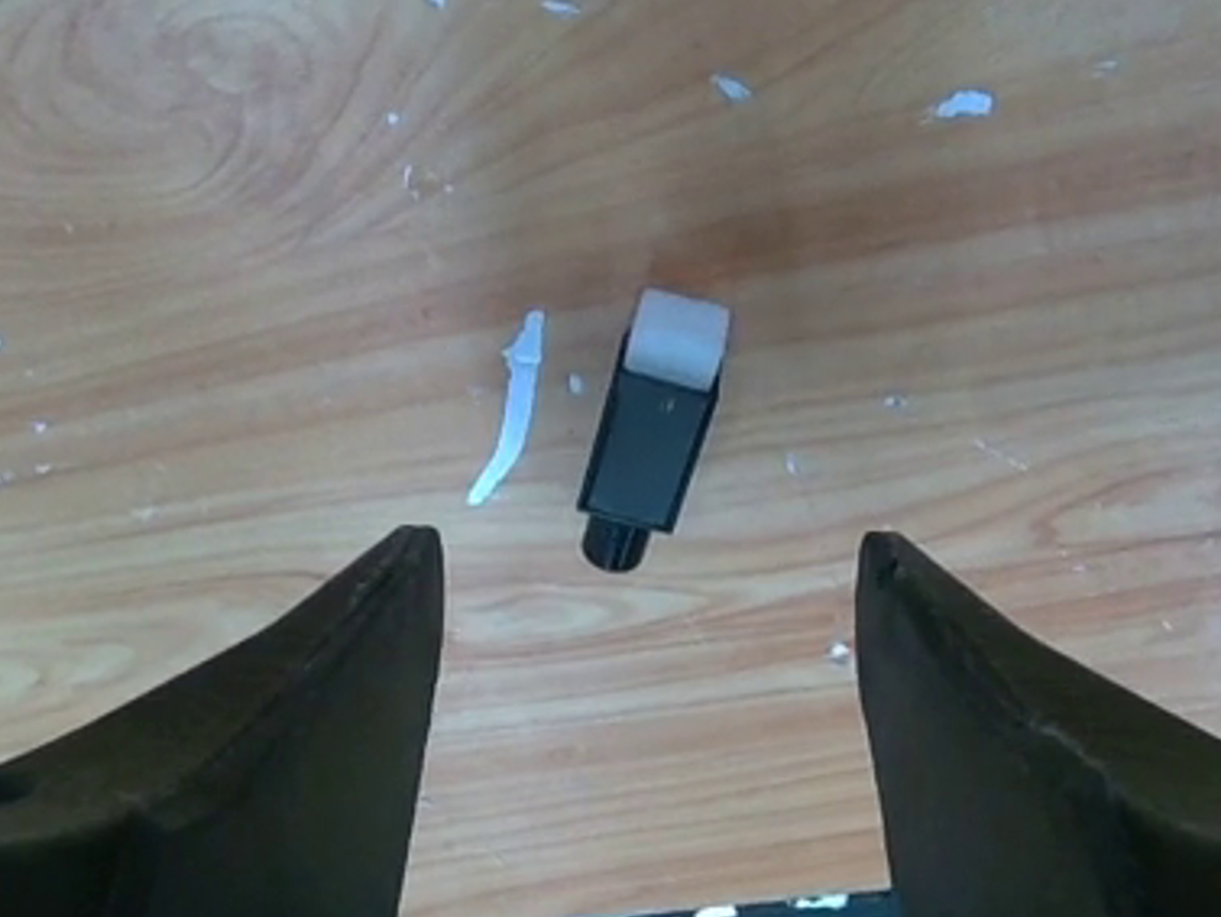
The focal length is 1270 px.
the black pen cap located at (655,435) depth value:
15.6 cm.
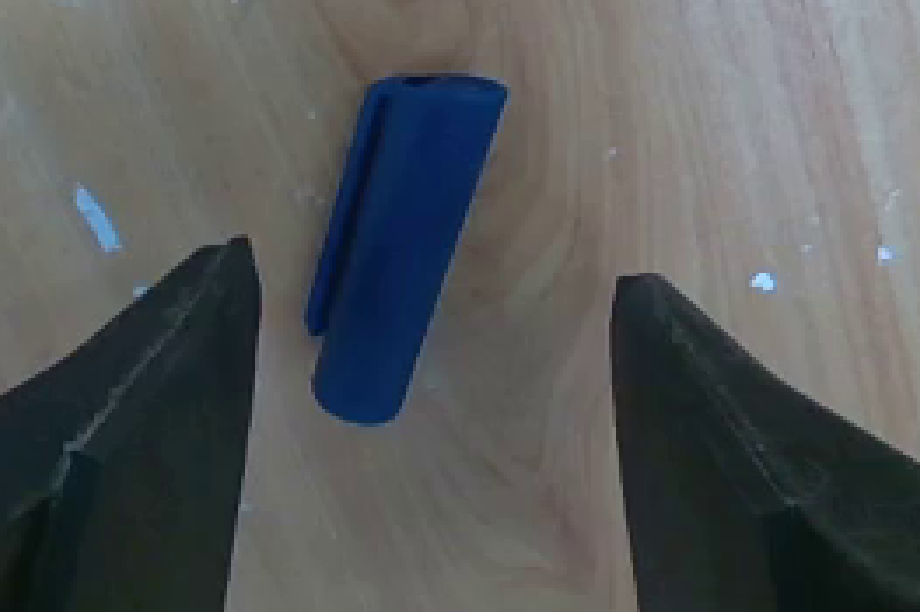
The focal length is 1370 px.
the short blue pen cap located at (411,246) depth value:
15.1 cm.
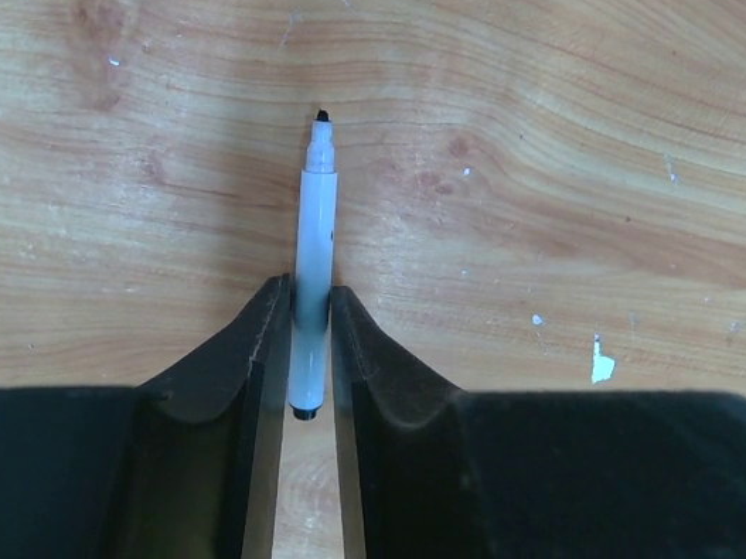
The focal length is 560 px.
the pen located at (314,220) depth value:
14.0 cm.
